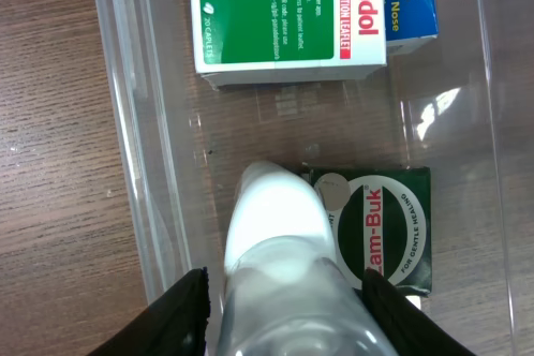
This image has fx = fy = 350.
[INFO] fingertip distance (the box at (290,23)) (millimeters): 70
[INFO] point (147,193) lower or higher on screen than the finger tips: higher
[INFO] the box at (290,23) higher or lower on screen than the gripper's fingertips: higher
